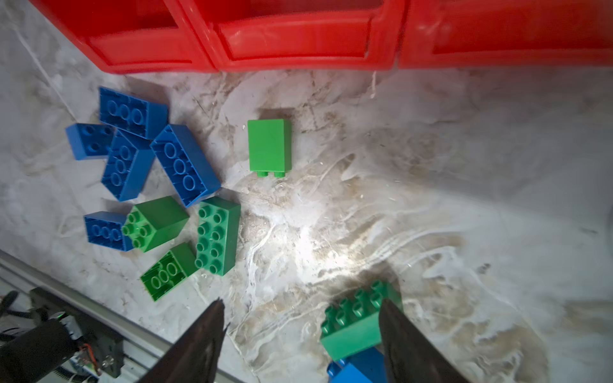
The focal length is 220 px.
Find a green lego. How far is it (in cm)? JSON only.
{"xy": [269, 133], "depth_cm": 16.8}
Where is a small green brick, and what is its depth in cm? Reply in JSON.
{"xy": [218, 212], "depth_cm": 18.9}
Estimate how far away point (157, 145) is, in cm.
20.0
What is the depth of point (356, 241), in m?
0.177
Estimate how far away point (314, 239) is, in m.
0.188
